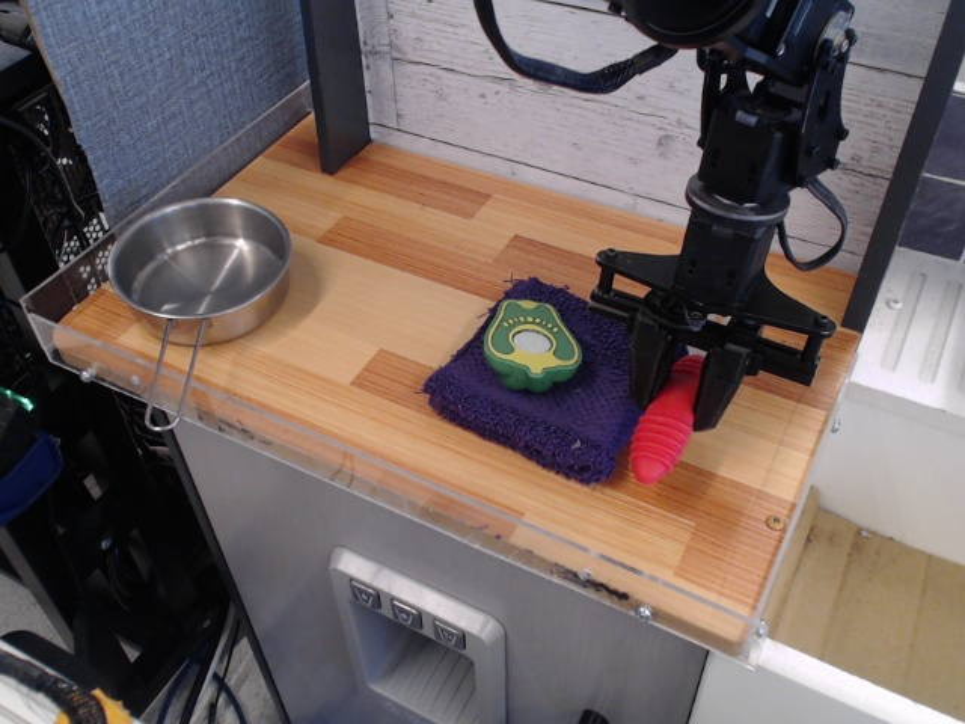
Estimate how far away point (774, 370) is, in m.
0.387
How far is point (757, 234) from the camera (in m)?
0.354
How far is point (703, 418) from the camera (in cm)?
40.7
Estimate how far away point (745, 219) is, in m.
0.345
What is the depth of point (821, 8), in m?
0.295
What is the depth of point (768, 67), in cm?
28.9
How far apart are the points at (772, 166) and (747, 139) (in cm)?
1.4
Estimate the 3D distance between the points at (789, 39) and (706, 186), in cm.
7.5
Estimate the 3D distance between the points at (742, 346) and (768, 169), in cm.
7.8
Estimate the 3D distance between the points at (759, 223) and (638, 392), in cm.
10.2
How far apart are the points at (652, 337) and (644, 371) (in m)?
0.019
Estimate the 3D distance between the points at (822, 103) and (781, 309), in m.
0.089
